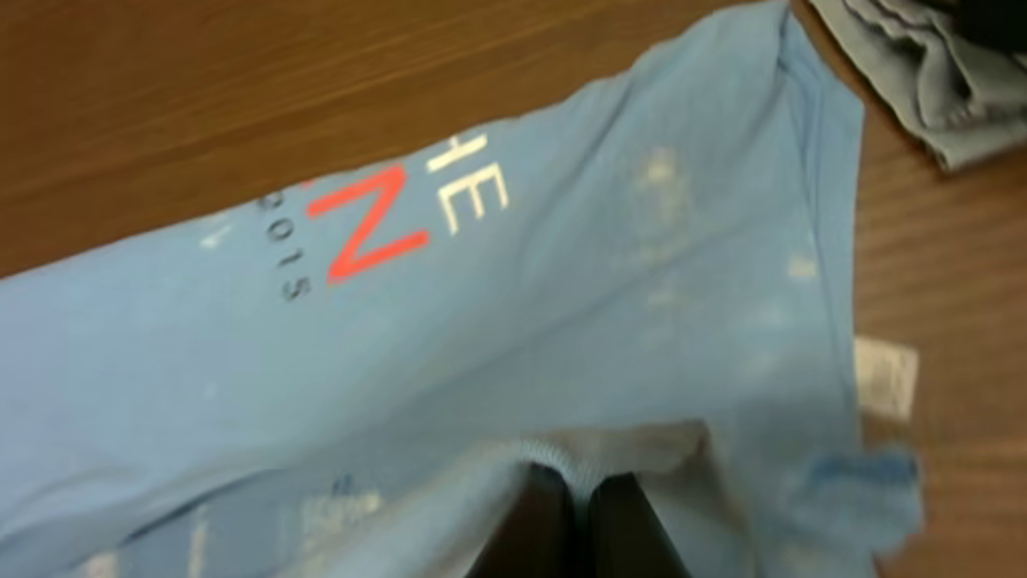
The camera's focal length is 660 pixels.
[request] Does moving the small white tag at pixel x=887, y=363 to the image centre require decreasing its x-coordinate?
[reply] Yes
[request] To centre the small white tag at pixel x=887, y=363, which direction would be productive to pan, left or right?
[reply] Right
